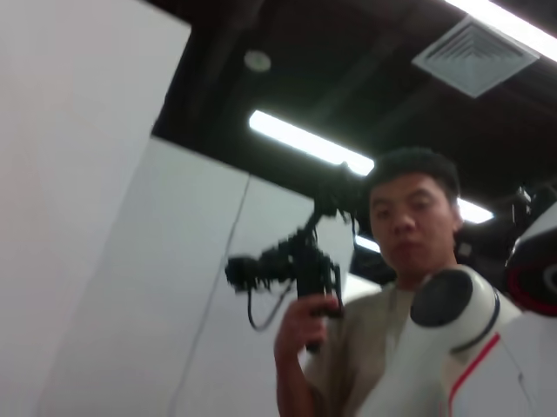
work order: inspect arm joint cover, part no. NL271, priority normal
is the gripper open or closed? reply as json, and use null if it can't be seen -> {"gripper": null}
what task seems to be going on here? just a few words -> operating a handheld device near a robot
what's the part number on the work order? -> the part number is NL271.
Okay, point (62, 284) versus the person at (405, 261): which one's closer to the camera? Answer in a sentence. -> Measured from the camera, the closer of point (62, 284) and the person at (405, 261) is point (62, 284).
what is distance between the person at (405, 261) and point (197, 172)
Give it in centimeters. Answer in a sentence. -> Taking depth into account, the person at (405, 261) and point (197, 172) are 69cm apart.
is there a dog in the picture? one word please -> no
